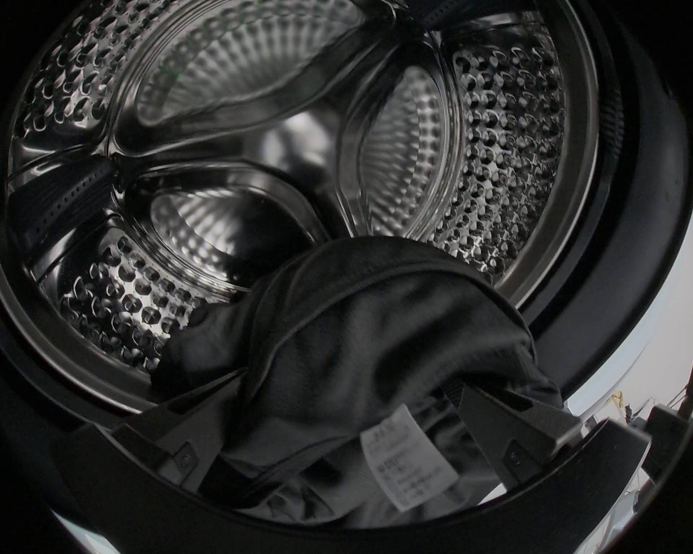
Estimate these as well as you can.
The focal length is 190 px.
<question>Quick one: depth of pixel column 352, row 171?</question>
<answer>20.9 cm</answer>
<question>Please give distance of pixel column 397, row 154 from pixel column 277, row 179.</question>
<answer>17.0 cm</answer>
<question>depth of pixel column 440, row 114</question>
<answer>20.3 cm</answer>
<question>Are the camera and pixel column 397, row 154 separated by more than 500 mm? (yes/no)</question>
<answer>no</answer>
